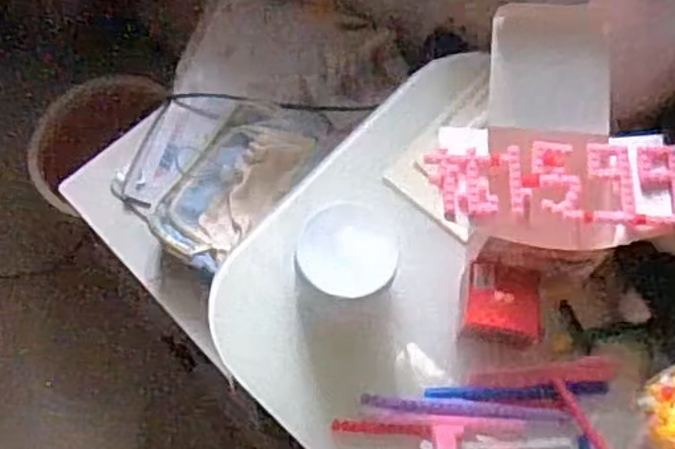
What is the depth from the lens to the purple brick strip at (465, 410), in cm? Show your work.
Edges: (359, 402), (567, 414)
True span parallel to the image plane ≈ 15.6 cm
Span in the image = sqrt((567 - 359)^2 + (414 - 402)^2) = 208 px
Focal length ≈ 770 px
Depth = focal length * true span / span in the image = 770 * 15.6 / 208 = 57.8 cm
